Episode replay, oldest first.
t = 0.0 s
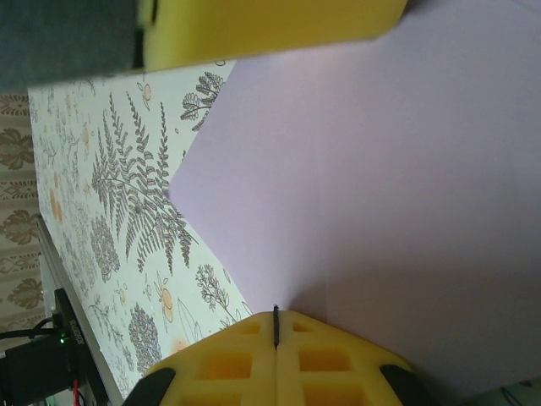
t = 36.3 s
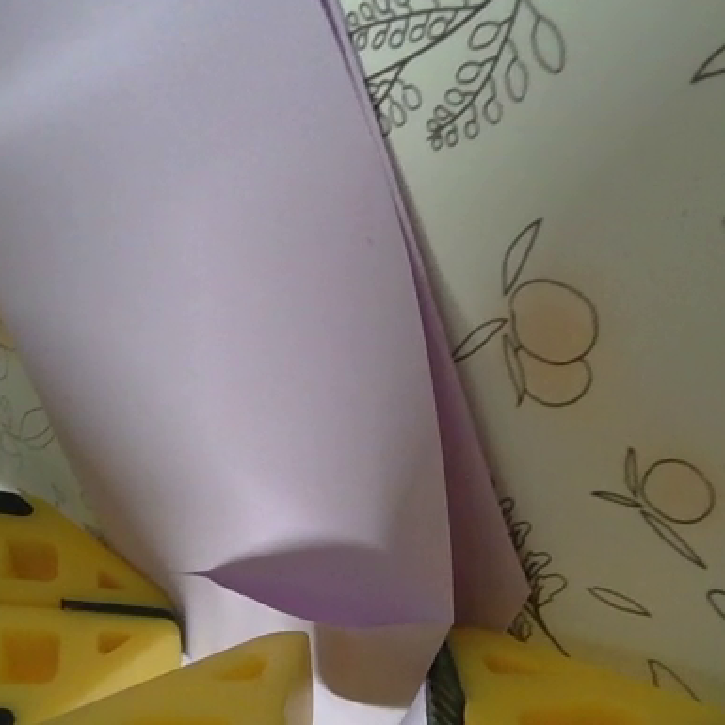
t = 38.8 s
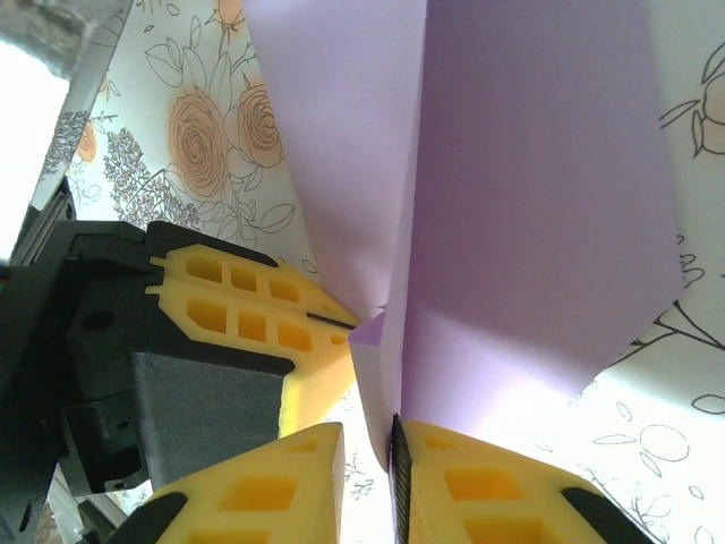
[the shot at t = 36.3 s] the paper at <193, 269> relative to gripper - left by 0.02 meters, up by 0.04 meters, forward by 0.03 meters
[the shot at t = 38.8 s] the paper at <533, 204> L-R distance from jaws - right by 0.04 meters
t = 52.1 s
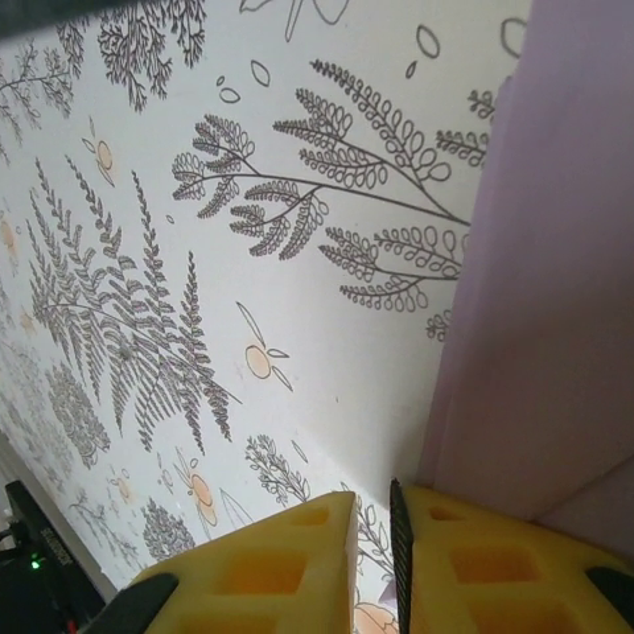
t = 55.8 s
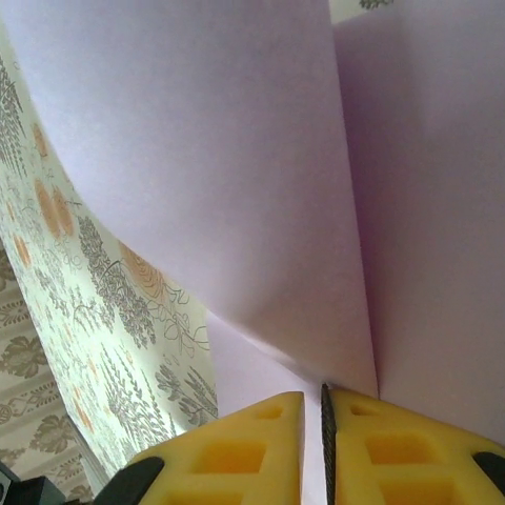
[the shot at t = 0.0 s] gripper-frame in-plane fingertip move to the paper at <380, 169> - right by 0.02 meters, up by 0.05 meters
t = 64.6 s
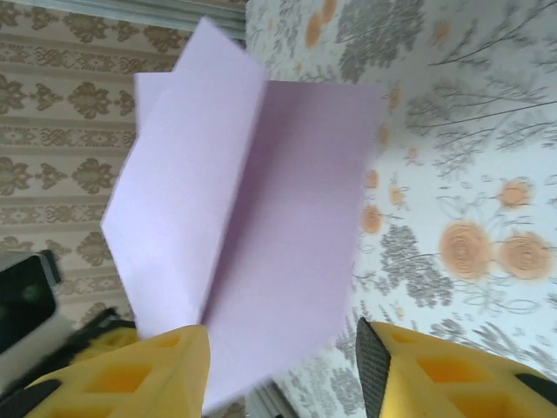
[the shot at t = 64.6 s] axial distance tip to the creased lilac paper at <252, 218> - 0.05 meters
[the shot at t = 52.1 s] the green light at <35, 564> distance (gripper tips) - 0.38 meters
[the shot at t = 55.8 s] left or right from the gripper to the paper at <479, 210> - right
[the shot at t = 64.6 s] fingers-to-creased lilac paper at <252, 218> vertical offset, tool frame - up by 0.01 meters
